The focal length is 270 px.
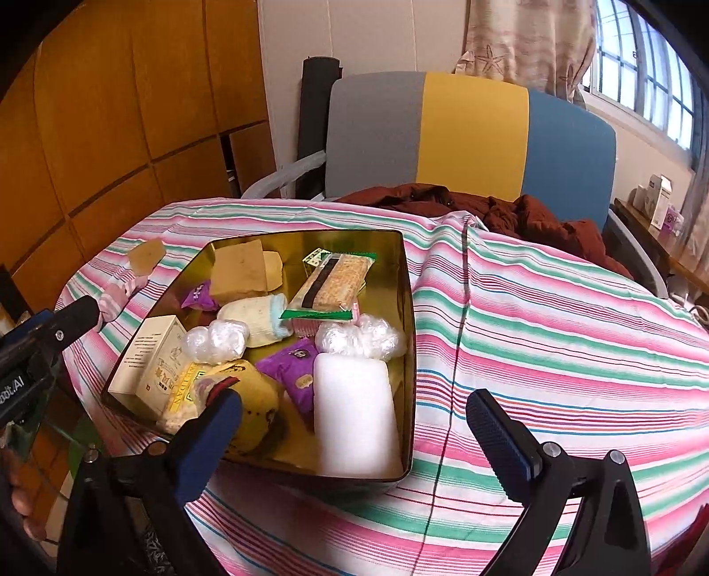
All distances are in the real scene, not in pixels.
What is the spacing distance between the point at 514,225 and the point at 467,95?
20.65 inches

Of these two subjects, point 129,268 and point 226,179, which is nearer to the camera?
point 129,268

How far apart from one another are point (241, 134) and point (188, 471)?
5.026 ft

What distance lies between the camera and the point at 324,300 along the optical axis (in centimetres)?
23.4

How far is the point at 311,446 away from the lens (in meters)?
0.194

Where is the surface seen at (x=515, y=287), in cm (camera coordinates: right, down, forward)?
(22.2, -2.4, 31.3)

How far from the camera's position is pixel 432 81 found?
64.2 cm

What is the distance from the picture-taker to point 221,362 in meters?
0.209

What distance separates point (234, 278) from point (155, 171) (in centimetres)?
97.1

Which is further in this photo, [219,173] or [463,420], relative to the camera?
[219,173]

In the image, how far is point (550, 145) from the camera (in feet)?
2.060

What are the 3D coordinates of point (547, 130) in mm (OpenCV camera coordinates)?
(691, -611, 605)

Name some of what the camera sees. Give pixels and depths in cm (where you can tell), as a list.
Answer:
- tablecloth (553, 332): 25.6 cm
- white foam block (354, 411): 18.3 cm
- gold tin tray (408, 287)
- cream box (148, 368): 17.8 cm
- dark red garment (487, 208): 65.1 cm
- cracker pack (334, 283): 25.4 cm

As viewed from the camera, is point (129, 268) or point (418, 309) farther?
point (129, 268)

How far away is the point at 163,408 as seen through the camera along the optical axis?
0.183m

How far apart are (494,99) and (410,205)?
561 millimetres

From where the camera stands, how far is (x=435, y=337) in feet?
0.832

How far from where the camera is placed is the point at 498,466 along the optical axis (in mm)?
72
